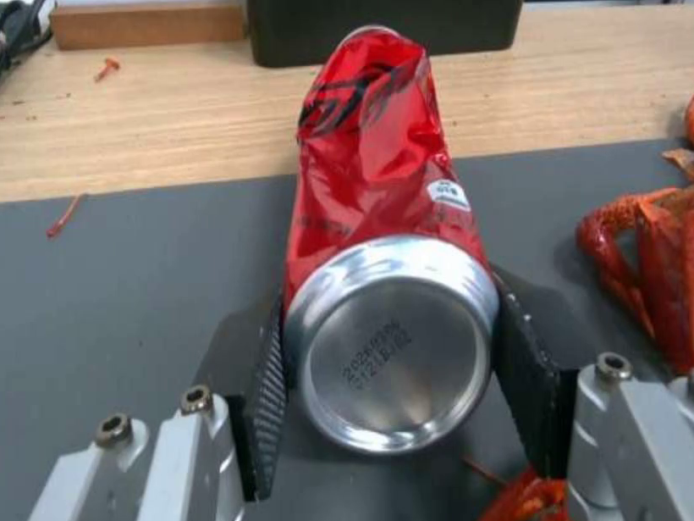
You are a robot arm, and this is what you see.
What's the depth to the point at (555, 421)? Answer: 8.5 cm
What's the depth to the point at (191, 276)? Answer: 16.5 cm
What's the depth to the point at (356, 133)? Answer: 14.5 cm
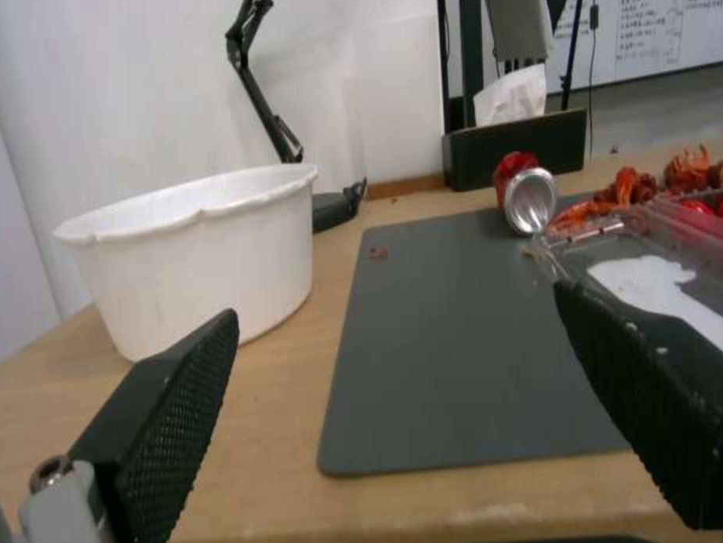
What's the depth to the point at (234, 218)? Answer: 28.2 cm
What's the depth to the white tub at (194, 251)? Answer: 27.7 cm
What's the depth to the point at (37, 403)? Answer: 30.4 cm
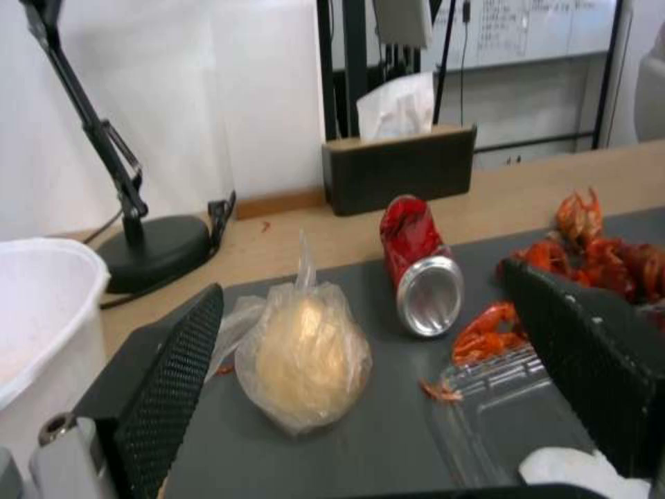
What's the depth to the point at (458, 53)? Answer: 230.6 cm
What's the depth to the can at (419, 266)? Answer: 26.0 cm
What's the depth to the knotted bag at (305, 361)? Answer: 20.7 cm
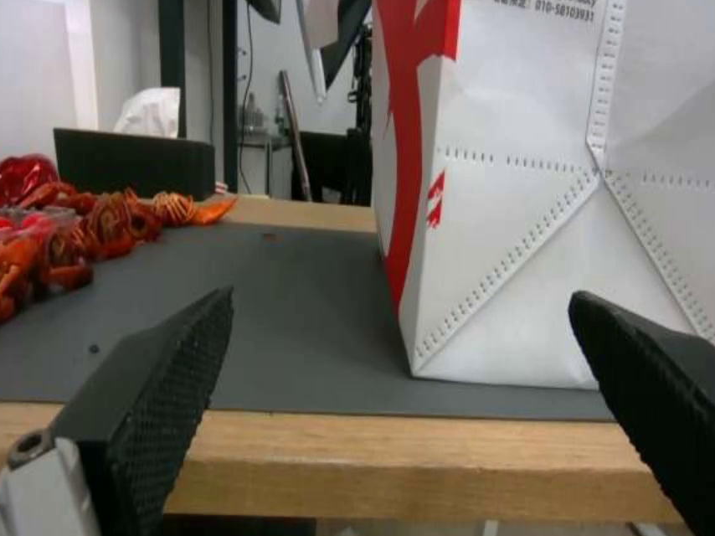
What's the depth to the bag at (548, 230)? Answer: 22.0 cm
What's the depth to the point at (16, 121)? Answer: 73.9 cm
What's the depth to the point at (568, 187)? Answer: 21.8 cm
